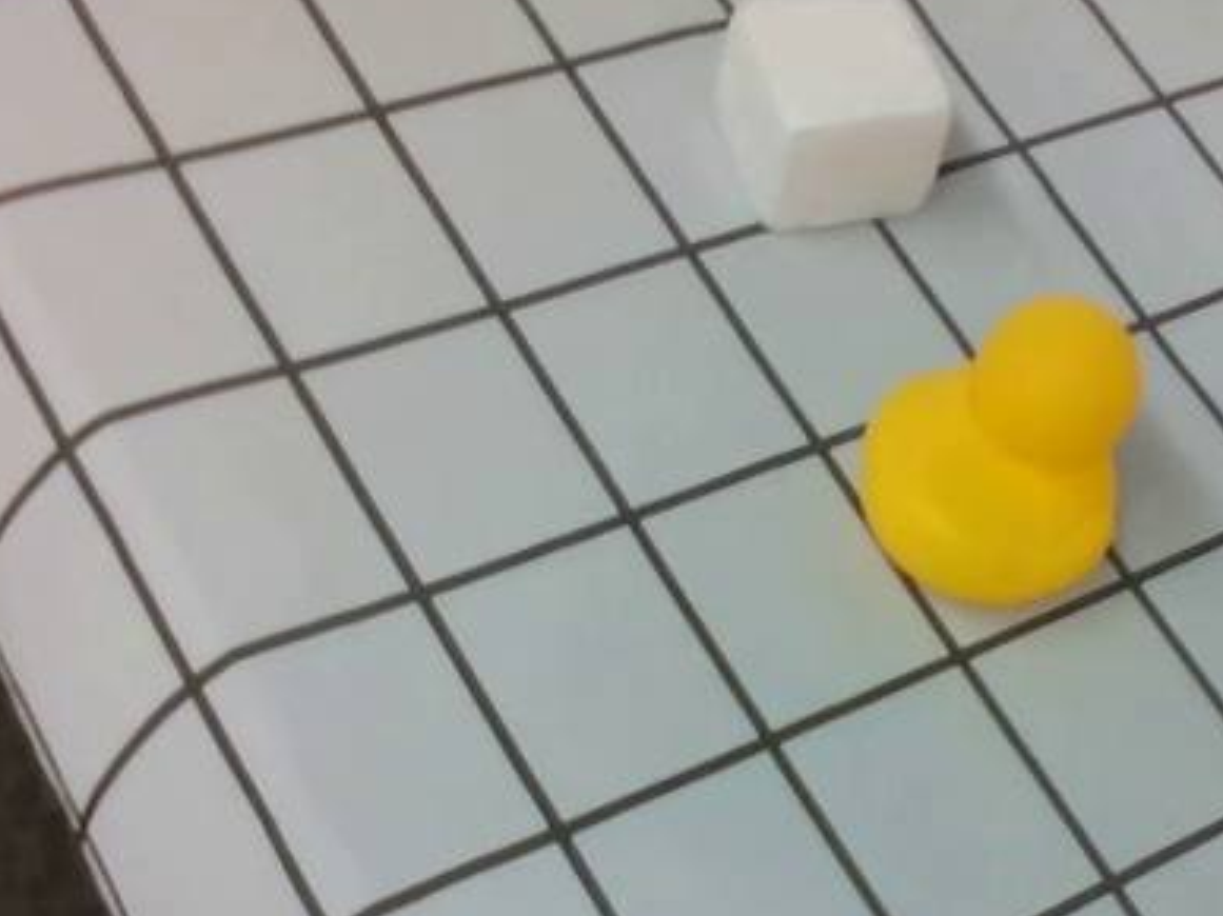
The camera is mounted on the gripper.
- Which of the white cube @ (835, 99) or the yellow duck leaves more empty space between itself and the bottom of the image?
- The white cube.
- Rotating the picture 90 degrees counterclockwise, which would sit farther left, the yellow duck or the white cube @ (835, 99)?
- The white cube.
